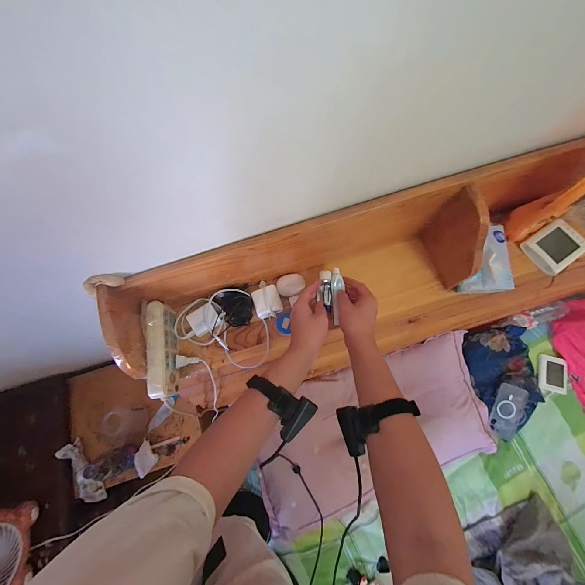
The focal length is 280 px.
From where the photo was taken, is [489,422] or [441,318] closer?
[441,318]

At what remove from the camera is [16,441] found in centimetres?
81.8

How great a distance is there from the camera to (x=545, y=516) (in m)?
0.792

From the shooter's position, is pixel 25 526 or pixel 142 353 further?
pixel 25 526

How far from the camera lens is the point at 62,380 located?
2.940 ft

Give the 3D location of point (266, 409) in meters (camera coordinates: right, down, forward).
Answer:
(-0.036, 0.167, 0.393)

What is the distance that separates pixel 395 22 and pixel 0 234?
86.4 centimetres

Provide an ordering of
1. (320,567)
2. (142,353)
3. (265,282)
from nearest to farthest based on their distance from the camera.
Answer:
(142,353)
(265,282)
(320,567)

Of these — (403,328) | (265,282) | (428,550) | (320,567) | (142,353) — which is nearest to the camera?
(428,550)

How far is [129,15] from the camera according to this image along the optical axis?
1.095 feet

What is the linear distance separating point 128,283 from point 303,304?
28.8cm

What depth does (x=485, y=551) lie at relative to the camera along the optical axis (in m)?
0.769

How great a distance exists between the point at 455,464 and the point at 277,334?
717 millimetres

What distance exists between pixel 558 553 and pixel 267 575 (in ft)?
2.695

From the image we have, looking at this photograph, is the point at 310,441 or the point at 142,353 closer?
the point at 142,353

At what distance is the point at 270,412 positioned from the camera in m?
0.397

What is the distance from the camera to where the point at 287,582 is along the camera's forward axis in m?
0.575

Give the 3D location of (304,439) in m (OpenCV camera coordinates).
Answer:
(0.036, 0.436, 0.818)

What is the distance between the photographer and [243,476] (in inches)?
14.62

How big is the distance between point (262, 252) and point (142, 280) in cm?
20.3

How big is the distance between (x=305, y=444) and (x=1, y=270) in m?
0.852

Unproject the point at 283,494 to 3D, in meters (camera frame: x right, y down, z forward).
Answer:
(-0.024, 0.572, 0.781)

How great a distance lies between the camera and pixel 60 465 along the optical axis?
2.759 ft
